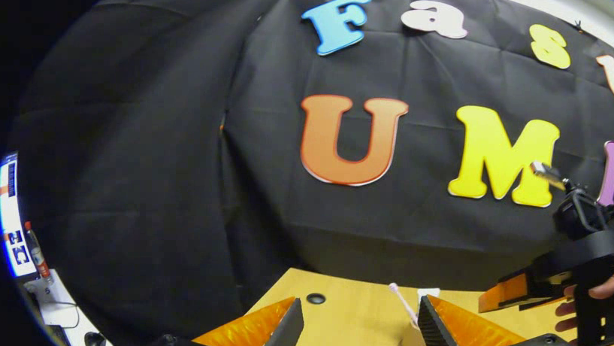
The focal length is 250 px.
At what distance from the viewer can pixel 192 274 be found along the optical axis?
0.641 meters

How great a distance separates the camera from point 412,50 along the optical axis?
0.593m

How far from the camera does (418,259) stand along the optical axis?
59.0cm

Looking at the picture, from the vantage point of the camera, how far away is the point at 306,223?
688mm

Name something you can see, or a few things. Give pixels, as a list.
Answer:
- bottle [36,252]
- toothpaste [434,291]
- lit screen [11,217]
- white side desk [56,295]
- mouse [95,343]

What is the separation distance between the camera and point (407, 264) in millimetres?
604

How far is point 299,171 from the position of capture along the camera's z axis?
698 mm

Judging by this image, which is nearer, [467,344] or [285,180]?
[467,344]

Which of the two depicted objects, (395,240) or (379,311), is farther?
(395,240)

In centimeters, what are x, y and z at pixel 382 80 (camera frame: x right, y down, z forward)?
(19.8, -30.9, 62.7)

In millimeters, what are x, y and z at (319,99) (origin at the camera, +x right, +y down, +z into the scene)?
(26, -246, 683)

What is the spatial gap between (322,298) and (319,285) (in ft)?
0.230

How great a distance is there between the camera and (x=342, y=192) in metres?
0.656

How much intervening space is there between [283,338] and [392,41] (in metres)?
0.804

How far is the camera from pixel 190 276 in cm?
63.6

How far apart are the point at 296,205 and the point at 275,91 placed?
39.6cm

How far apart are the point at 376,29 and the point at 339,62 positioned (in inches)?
7.10

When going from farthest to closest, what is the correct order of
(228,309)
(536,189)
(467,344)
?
(228,309)
(536,189)
(467,344)
